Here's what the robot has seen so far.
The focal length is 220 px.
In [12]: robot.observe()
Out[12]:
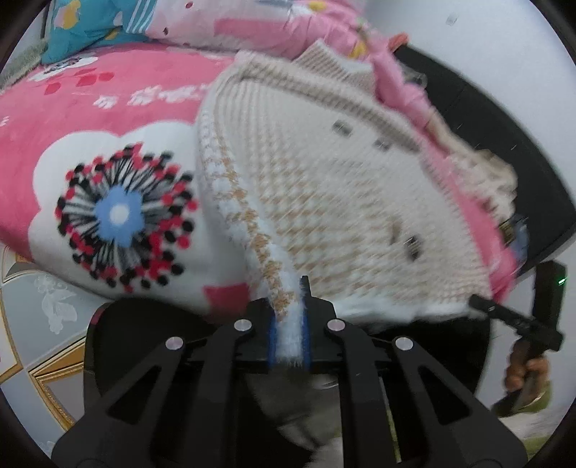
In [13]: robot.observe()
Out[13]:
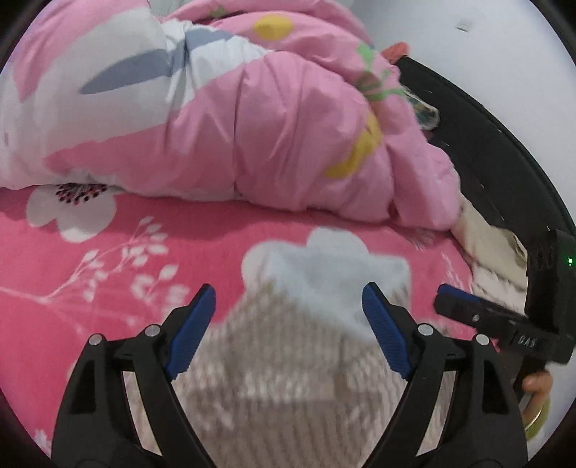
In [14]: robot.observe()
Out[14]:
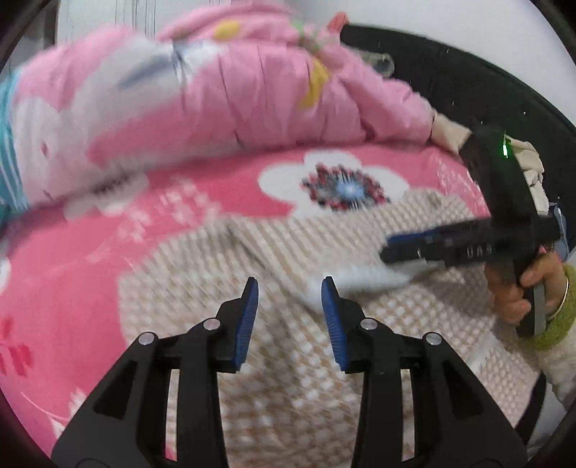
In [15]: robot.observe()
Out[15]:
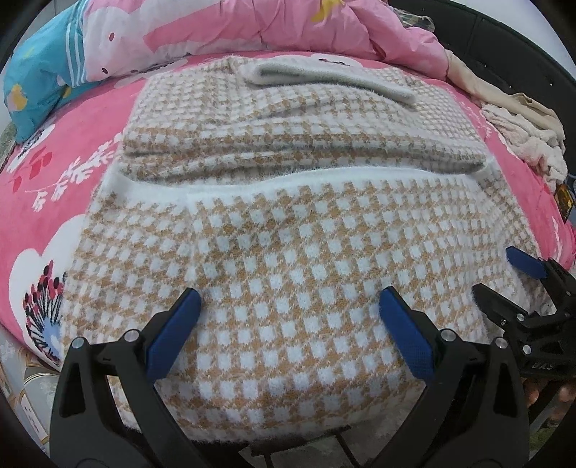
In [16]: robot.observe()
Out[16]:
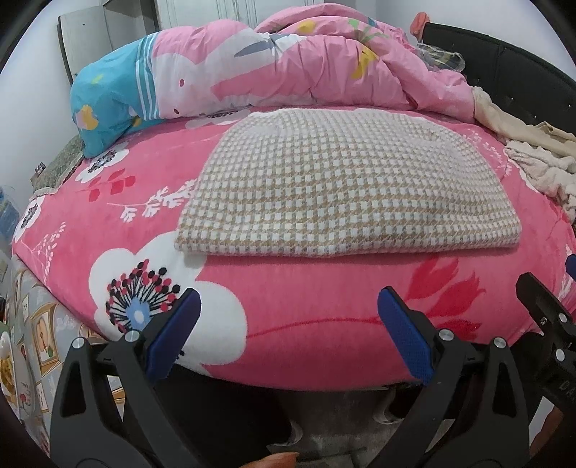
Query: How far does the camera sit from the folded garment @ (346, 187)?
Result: ~225 millimetres
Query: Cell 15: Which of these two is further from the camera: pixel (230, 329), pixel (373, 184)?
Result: pixel (373, 184)
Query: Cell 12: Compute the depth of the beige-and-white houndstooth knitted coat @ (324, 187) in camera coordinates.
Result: ~191 millimetres
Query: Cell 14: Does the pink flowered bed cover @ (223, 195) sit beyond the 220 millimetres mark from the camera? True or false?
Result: true
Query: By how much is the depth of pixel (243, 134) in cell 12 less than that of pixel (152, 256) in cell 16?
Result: 43 millimetres
